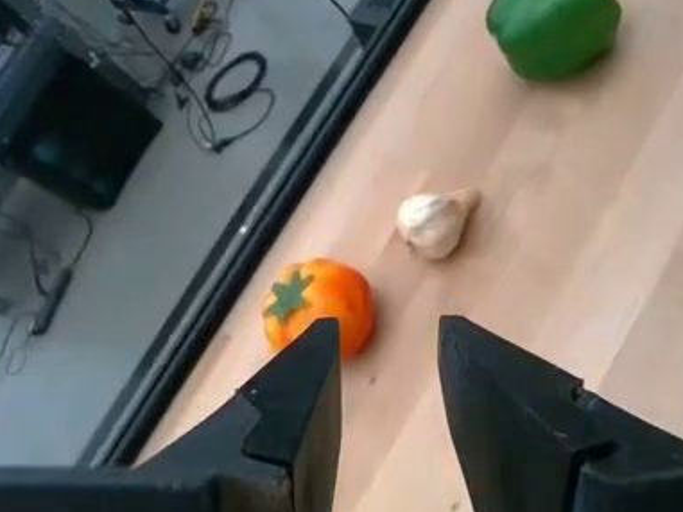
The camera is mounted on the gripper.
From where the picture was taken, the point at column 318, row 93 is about 200.6 cm away.
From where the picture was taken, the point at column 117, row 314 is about 210.7 cm away.
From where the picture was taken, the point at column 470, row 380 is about 8.4 cm away.
